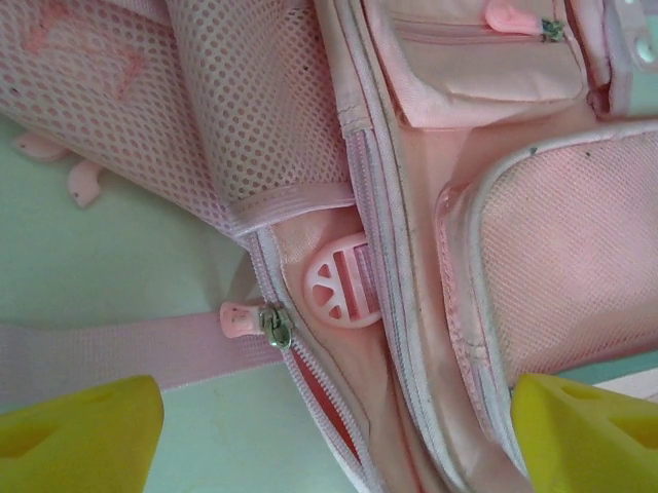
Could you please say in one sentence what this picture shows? The picture shows a close-up of a pink bag with zips, mesh and a plastic buckle, with yellow gripper fingers at the lower edges.
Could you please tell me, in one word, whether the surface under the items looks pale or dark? Pale
Out of the spot at (113, 355) and the spot at (612, 439), which is closer in? the spot at (612, 439)
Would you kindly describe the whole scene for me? A pink bag with zips, mesh panels and several pockets lies on a pale greenish surface. A pink strap extends to the left, and a rounded pink plastic buckle sits near the middle. Two yellow gripper fingers are visible at the bottom corners.
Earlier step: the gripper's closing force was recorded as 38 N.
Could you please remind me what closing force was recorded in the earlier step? The recorded closing force was 38 N.
The round pink buckle at pixel (344, 293) from the spot at (362, 52), distance? about 84 millimetres
